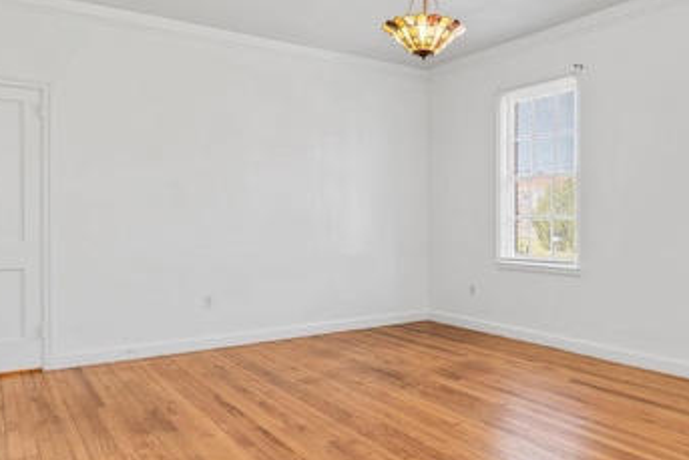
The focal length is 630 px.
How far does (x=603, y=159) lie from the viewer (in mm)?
4984

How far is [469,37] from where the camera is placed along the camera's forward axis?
5.81 metres

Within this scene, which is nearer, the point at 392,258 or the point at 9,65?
the point at 9,65

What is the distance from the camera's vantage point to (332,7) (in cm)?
507

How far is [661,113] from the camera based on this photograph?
4.49 metres

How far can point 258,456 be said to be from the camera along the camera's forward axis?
3.20m

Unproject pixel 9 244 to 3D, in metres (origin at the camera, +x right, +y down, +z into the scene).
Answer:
(-2.50, 0.10, 5.08)

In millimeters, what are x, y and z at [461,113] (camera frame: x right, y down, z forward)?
(1274, -1260, 6628)

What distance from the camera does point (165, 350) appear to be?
562cm

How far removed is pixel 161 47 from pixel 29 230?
1.84 metres

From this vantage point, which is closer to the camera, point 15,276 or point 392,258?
point 15,276

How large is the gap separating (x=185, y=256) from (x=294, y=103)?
1.81 m

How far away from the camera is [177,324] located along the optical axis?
5.70m

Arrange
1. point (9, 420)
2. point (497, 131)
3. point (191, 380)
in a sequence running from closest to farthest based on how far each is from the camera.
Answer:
point (9, 420) < point (191, 380) < point (497, 131)

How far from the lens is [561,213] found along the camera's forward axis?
18.2 ft

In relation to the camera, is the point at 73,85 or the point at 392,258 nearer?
the point at 73,85

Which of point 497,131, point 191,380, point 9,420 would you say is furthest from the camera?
point 497,131

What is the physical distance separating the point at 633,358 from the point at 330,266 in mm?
3073

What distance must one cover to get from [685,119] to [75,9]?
4.77 metres

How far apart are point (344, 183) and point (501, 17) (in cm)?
235

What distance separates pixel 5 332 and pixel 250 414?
7.68 feet

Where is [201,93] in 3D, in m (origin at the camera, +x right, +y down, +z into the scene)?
(-1.24, -1.23, 5.77)

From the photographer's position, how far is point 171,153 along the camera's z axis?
5.64m
